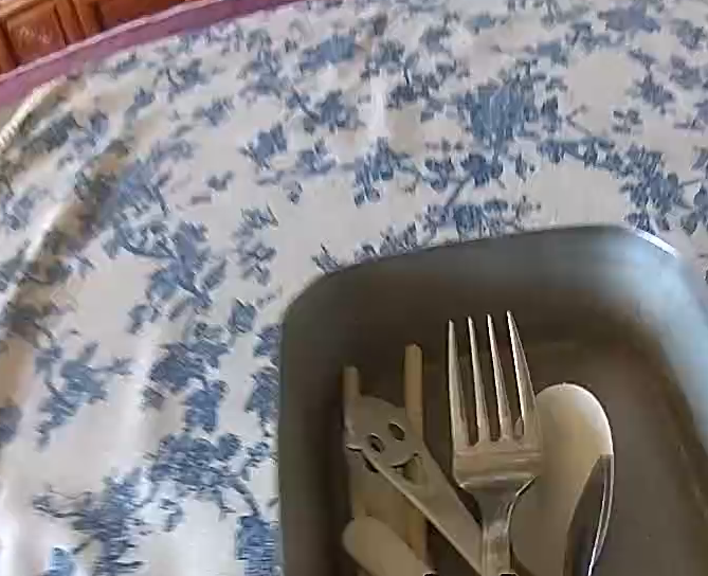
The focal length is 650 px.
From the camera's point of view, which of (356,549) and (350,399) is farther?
(350,399)

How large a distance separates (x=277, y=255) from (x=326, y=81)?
189mm

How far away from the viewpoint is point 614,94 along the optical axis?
1.199 ft

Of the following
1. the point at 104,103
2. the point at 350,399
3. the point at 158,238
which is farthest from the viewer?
the point at 104,103

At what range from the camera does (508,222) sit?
289 millimetres

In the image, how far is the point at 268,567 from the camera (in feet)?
0.632

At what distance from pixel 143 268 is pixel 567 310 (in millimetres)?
214

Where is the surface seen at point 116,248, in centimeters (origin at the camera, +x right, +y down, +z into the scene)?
(-13.2, -2.7, 34.6)

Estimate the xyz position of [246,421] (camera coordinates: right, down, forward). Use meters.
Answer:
(-0.041, 0.048, 0.238)

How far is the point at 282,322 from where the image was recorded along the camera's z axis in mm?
188

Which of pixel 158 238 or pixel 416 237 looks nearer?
pixel 416 237

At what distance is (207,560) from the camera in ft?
0.652

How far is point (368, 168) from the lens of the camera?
1.128ft

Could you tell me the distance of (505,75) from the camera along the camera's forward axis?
402mm

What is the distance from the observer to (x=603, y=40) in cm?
42.9

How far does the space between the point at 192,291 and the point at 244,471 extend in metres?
0.109

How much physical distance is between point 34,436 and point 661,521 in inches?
9.98

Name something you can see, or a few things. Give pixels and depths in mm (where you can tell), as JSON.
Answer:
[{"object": "steel fork", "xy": [495, 445]}, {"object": "spoon", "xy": [593, 529]}, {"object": "smiley-faced steel utensil", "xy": [389, 455], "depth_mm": 184}]
